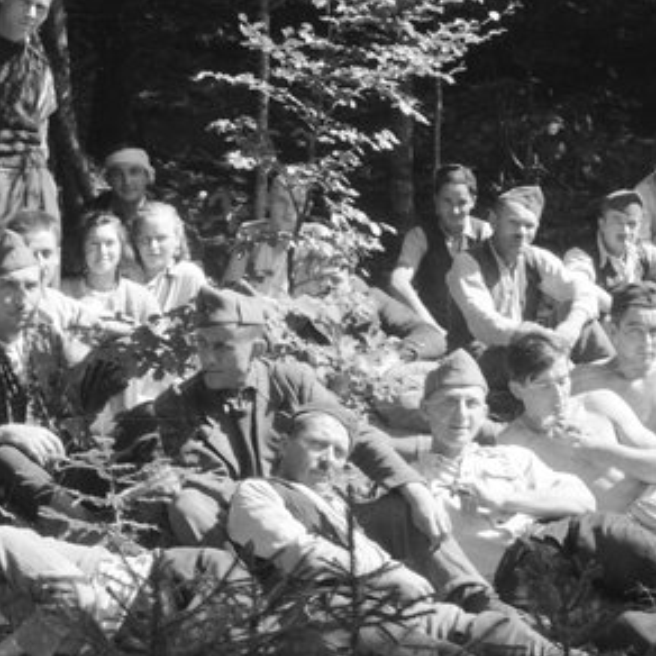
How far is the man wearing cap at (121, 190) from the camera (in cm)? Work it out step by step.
Endpoints: (125, 146), (125, 225)
True size ≈ 31.8 cm
Size in pixels = 225 - 146 = 79 px
Focal length ≈ 2130 px
Distance = focal length × true size / size in pixels = 2130 × 31.8 / 79 = 857.4 cm
